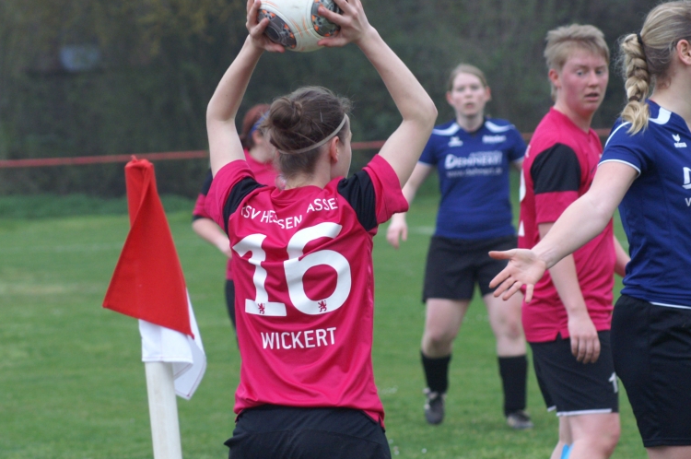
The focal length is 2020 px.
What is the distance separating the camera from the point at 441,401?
1293 cm

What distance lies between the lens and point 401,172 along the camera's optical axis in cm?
572

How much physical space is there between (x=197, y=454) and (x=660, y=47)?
573 centimetres

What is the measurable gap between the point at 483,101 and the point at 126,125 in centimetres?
3719

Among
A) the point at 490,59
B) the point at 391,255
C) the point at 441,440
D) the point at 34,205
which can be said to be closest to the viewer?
the point at 441,440

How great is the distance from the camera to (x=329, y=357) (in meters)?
5.47

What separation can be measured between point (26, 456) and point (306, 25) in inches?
250

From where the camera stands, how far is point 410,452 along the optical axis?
38.2ft

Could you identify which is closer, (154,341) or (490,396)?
(154,341)

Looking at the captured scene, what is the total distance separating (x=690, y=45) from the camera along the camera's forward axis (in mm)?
6537

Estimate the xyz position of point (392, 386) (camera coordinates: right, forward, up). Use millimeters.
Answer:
(339, 14715, -1143)

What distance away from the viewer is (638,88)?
6703 mm

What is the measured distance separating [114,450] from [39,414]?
1.93 m

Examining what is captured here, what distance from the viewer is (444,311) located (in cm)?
1287

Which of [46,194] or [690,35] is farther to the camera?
[46,194]

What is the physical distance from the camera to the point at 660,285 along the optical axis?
6.41 m

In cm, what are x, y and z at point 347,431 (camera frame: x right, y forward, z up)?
(1, 534, -53)

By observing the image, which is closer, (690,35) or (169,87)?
(690,35)

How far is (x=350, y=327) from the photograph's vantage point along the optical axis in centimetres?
550

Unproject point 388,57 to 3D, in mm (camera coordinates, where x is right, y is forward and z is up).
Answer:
(124, 5823, 496)

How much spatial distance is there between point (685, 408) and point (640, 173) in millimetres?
747

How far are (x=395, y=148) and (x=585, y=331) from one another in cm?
227

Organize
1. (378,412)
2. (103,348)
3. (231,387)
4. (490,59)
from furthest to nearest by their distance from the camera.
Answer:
1. (490,59)
2. (103,348)
3. (231,387)
4. (378,412)
